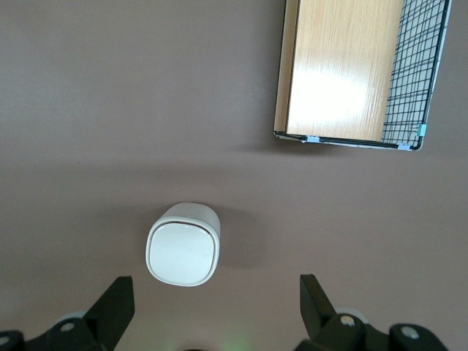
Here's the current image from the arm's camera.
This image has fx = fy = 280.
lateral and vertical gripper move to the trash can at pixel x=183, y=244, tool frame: 89 millimetres left, 115 millimetres down
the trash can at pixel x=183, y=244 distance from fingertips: 372 millimetres
